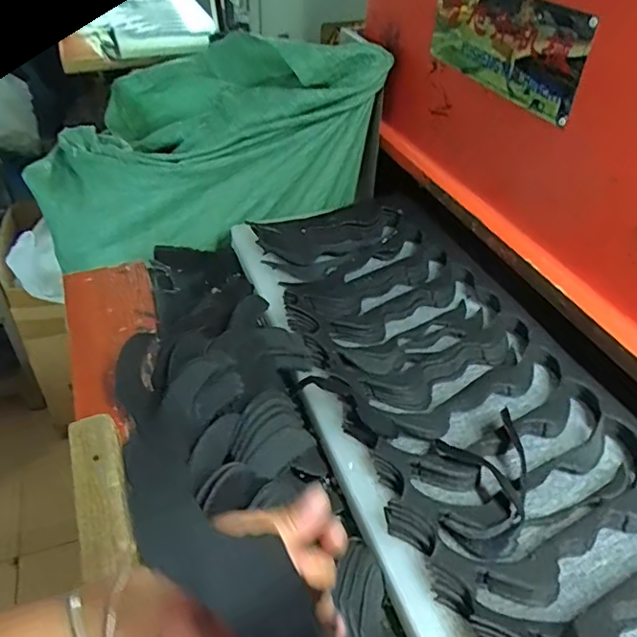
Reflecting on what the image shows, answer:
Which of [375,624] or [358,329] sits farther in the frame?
[358,329]

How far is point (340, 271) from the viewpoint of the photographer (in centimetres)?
74.9

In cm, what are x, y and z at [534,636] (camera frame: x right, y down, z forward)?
(15.3, 22.4, 39.3)

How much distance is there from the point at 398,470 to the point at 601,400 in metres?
0.230

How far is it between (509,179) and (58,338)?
45.40 inches

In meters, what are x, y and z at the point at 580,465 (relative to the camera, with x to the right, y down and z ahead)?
(0.246, 0.138, 0.522)

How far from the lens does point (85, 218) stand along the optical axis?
82.8 cm

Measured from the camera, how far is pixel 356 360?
24.16 inches

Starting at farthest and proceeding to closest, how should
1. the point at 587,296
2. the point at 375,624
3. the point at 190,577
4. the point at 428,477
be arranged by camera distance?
the point at 587,296 > the point at 428,477 > the point at 375,624 > the point at 190,577

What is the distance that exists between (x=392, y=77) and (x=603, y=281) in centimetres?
44.5

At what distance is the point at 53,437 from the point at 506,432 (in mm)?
1474

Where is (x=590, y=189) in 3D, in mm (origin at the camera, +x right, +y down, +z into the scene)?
(274, -130, 560)

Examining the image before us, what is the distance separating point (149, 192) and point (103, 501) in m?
0.506

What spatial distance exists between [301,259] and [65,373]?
1.004 meters

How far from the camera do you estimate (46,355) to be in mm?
1430

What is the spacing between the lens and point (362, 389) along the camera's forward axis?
584mm

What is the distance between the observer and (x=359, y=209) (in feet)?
2.780

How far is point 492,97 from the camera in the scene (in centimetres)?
68.9

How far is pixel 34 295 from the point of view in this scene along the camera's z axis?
127.3 centimetres

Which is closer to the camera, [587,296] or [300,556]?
[300,556]

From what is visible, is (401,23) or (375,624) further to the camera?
(401,23)

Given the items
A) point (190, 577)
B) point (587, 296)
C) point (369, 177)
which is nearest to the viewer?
point (190, 577)

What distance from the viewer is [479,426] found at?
0.573 meters
